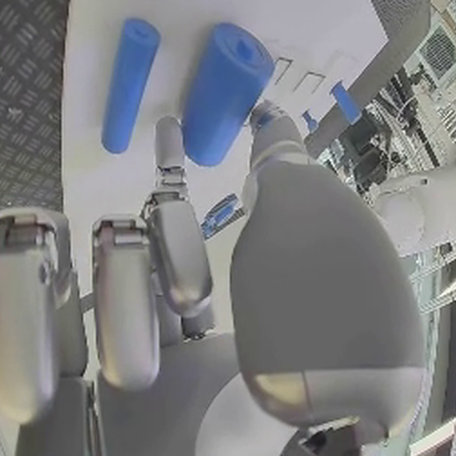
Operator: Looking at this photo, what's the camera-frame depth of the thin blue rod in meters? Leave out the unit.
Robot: 0.085
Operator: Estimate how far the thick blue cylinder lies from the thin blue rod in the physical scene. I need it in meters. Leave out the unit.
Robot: 0.044
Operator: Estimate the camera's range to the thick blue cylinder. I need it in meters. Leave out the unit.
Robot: 0.109
